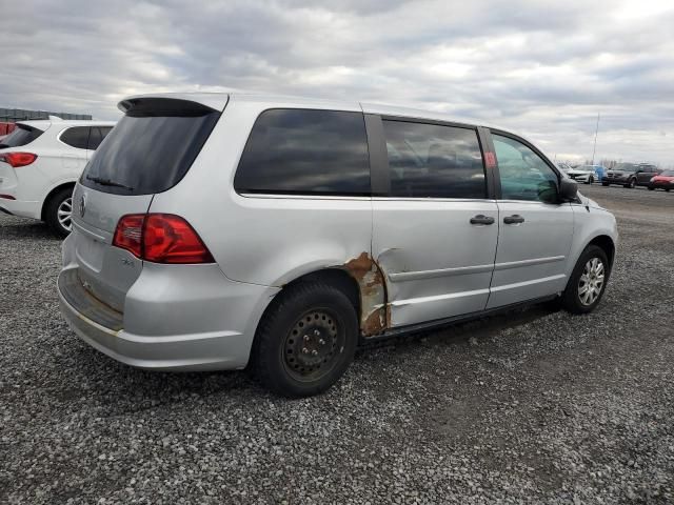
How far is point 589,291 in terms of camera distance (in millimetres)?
5074

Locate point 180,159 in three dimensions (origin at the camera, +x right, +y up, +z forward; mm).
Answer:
(-786, 469, 2688)

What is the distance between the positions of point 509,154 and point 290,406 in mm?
2546

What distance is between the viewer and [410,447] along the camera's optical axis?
8.96ft

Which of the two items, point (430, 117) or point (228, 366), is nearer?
point (228, 366)

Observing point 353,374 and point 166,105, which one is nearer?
point 166,105

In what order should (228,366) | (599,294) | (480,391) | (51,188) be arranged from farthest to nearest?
(51,188), (599,294), (480,391), (228,366)

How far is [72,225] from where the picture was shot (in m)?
3.40

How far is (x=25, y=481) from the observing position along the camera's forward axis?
2.30 metres

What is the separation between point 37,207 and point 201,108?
17.9ft

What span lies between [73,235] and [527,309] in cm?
404

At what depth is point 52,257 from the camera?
6.39m

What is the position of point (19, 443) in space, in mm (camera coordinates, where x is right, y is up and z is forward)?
(-1521, -916, 2561)

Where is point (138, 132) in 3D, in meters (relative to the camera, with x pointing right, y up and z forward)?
(-1.13, 0.68, 3.03)

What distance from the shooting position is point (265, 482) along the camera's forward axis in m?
2.40

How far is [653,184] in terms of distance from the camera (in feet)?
103

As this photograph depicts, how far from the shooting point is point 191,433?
273 centimetres

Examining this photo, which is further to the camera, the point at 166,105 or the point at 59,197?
the point at 59,197

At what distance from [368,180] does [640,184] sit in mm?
35378

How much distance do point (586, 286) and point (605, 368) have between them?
4.24ft

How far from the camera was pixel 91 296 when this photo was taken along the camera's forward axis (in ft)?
9.91

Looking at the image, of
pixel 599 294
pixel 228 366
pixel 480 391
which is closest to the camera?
pixel 228 366

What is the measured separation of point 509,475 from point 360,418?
0.83 m
